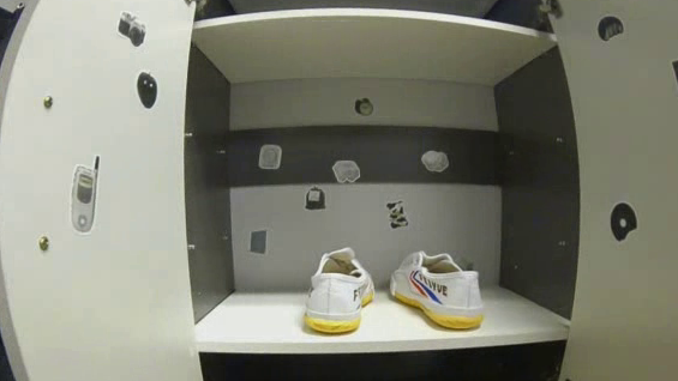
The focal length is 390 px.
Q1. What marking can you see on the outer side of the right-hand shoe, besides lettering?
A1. Red and blue diagonal stripes

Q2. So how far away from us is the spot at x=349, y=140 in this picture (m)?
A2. 0.693 m

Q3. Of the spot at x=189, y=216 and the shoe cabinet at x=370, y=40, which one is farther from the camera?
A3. the shoe cabinet at x=370, y=40

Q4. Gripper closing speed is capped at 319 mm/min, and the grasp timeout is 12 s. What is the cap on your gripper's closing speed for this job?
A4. Your gripper's closing speed is capped at 319 mm/min.

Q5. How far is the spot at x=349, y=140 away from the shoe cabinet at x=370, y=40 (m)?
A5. 0.221 m

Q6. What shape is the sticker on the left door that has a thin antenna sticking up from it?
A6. It is shaped like an old-fashioned mobile phone, tall and narrow with rounded ends.

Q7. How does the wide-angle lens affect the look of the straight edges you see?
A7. The lens distortion makes straight edges, such as those of the doors, look curved.

